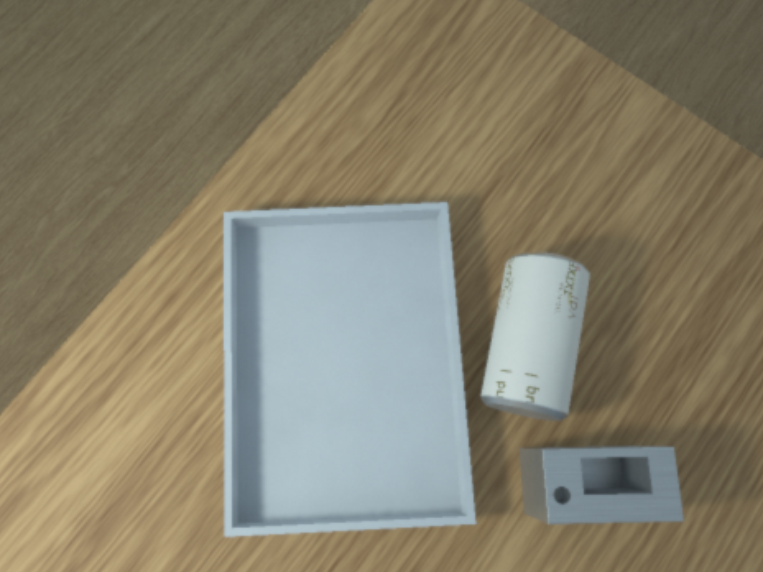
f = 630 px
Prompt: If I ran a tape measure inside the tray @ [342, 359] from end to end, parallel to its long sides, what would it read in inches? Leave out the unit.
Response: 9.6

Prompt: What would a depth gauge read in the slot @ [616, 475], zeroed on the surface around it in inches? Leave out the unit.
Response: 1.9

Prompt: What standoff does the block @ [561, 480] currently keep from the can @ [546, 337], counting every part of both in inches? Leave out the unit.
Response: 0.8

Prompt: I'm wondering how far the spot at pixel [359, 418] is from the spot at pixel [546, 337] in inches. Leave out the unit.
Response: 6.4

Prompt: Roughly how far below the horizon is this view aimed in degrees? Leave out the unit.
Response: 76

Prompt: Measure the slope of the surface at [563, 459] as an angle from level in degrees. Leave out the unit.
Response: 0

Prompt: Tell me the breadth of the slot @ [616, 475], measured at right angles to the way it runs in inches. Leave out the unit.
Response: 1.0

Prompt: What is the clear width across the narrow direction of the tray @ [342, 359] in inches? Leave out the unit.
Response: 6.9

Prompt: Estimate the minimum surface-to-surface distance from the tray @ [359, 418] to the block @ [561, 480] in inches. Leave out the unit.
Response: 1.8

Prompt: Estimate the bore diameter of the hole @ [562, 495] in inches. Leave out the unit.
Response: 0.5

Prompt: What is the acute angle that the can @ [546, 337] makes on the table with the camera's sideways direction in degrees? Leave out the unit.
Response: 77

